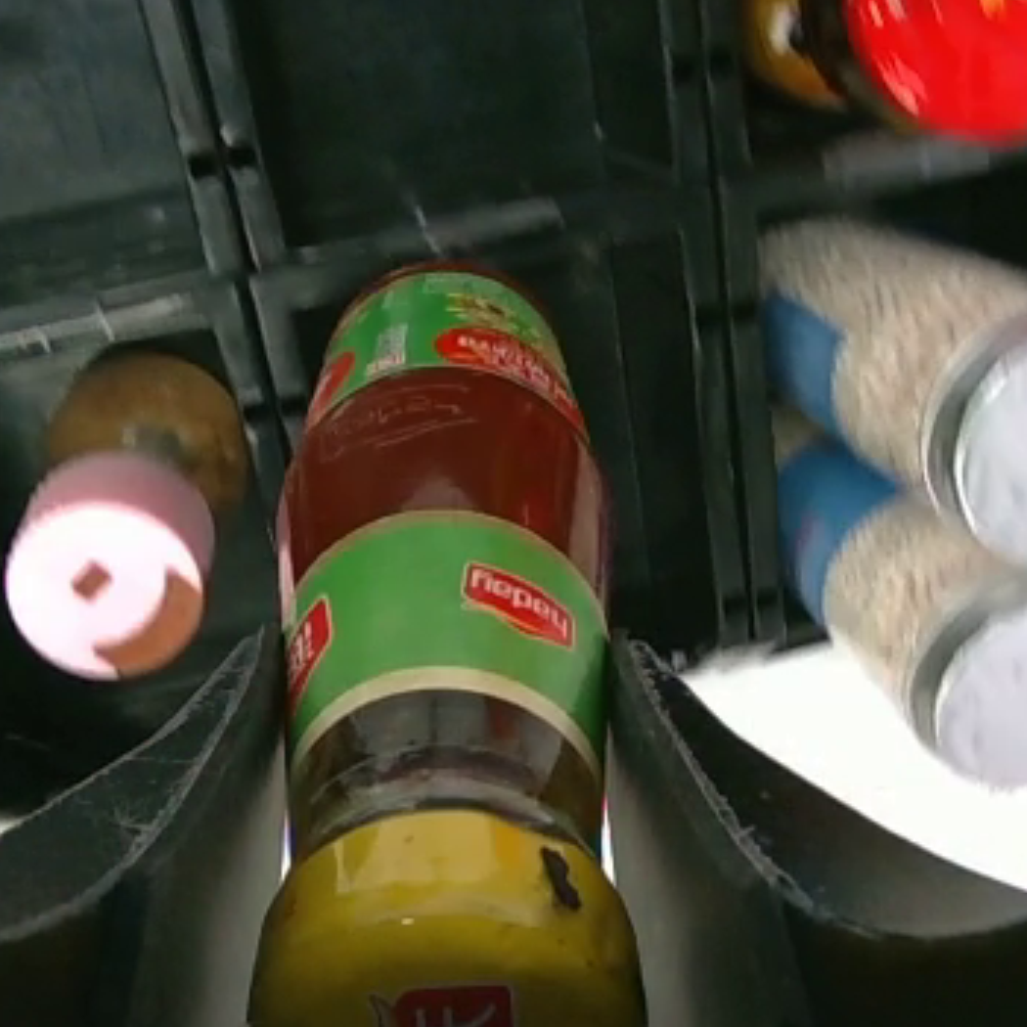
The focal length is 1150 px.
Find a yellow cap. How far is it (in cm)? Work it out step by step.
Pixel: (450, 1019)
Edge pixels: (253, 994), (641, 994)
Size in the image = 641 - 253 = 388 px
Real size ≈ 3.3 cm
Distance from the camera = focal length * real size / size in the image = 1150 * 3.3 / 388 = 9.8 cm
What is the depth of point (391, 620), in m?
0.127
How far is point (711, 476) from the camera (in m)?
0.325
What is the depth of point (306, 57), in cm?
34.4
